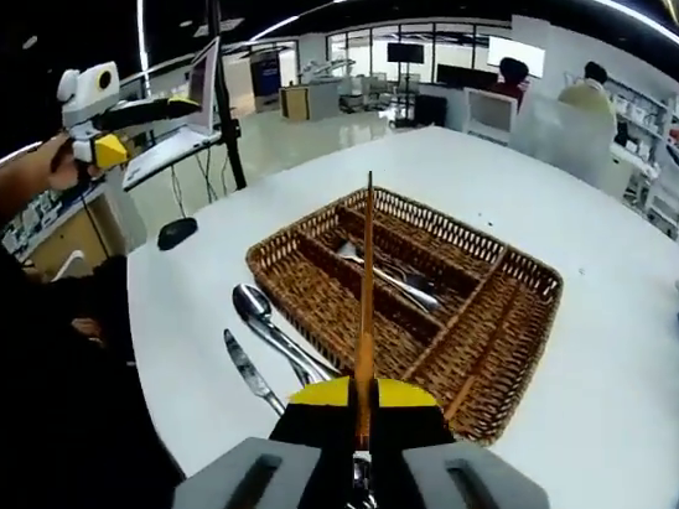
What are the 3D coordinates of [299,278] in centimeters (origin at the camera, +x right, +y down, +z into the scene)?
(-5.6, 3.2, 35.7)

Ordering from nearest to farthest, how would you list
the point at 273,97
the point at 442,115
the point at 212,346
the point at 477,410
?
the point at 477,410 < the point at 212,346 < the point at 442,115 < the point at 273,97

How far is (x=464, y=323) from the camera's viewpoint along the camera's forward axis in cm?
27.1

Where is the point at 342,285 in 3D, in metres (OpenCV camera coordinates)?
(0.004, 0.040, 0.337)

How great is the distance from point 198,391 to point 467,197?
0.58 meters

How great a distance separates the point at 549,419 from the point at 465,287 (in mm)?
196

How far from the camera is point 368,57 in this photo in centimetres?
469.3

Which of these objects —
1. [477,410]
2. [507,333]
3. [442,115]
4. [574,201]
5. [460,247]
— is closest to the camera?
[477,410]

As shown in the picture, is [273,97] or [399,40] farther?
[273,97]

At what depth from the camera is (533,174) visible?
60.2cm

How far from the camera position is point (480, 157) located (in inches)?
26.91

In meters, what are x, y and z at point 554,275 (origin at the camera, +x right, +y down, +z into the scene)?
(0.277, 0.025, 0.254)

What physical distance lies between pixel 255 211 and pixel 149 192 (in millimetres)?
3739

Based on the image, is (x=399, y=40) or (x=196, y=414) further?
(x=399, y=40)

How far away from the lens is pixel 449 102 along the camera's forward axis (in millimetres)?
3591

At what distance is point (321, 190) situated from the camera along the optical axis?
56.3cm

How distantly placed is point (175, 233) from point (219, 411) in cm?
38.1

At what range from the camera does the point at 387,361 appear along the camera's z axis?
0.826ft

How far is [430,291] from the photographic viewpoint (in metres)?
0.31

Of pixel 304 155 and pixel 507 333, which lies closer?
pixel 507 333

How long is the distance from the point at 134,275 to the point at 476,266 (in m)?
0.62

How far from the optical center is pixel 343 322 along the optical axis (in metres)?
0.29

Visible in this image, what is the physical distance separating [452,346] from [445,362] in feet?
0.07
